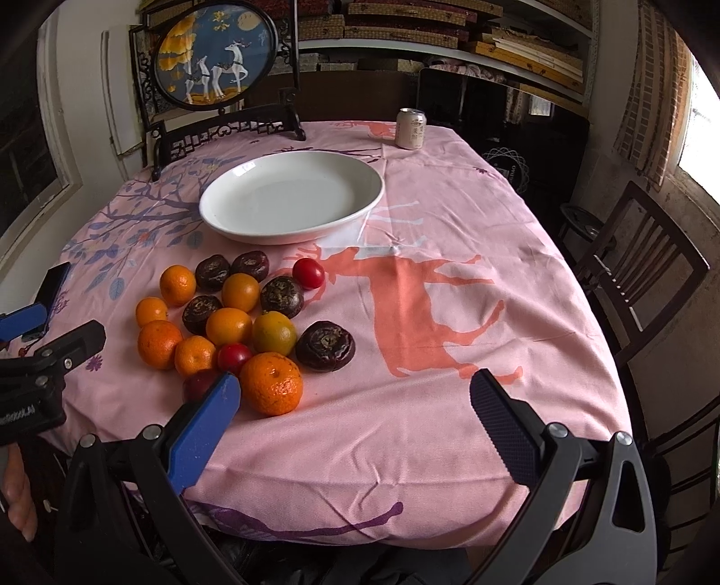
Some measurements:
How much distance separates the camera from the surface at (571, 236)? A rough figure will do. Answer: Looks like 1088 mm.
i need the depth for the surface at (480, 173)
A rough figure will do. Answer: Maybe 454 mm.
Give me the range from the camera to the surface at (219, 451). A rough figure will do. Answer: Somewhere near 151 mm.
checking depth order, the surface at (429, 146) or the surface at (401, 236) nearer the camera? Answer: It looks like the surface at (401, 236) is nearer.
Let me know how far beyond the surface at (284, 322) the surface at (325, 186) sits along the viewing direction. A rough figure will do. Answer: The gap is 191 mm.
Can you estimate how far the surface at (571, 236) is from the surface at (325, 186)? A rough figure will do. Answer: My estimate is 1354 mm.
